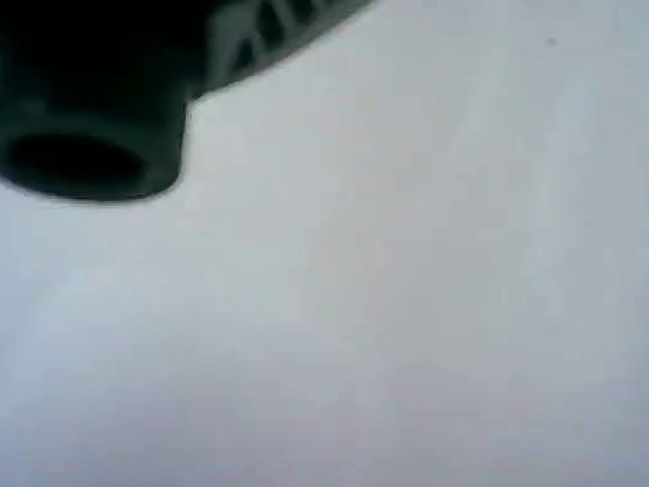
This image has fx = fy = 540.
Q1. i need the depth for point x=268, y=94
A) 8.8 cm B) 13.1 cm C) 5.9 cm D) 19.5 cm
A1. D

Q2. What's the distance to point x=132, y=333 from the camera position?
A) 21.9 cm B) 10.9 cm
A2. A

Q3. Which one is closer to the lens, point x=120, y=401 or point x=447, y=117, in this image?
A) point x=120, y=401 B) point x=447, y=117
A3. B

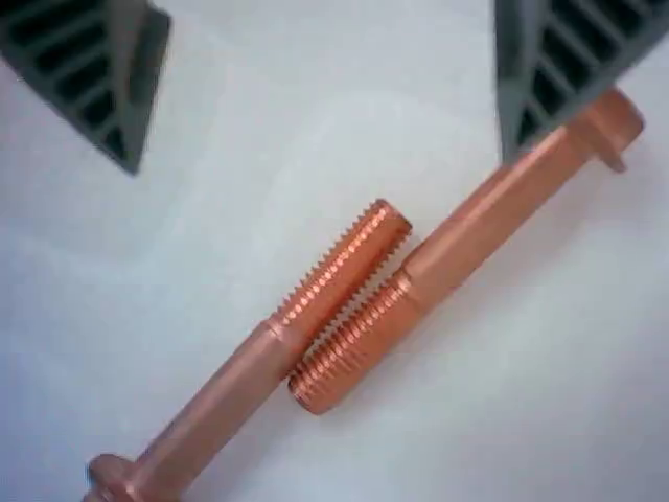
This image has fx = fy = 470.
Q4. i need the depth for the white sheet @ x=157, y=293
A) 19.3 cm B) 40.1 cm
A4. A

Q5. What's the distance to point x=464, y=192 from the camera position?
A) 20.8 cm B) 44.5 cm
A5. A

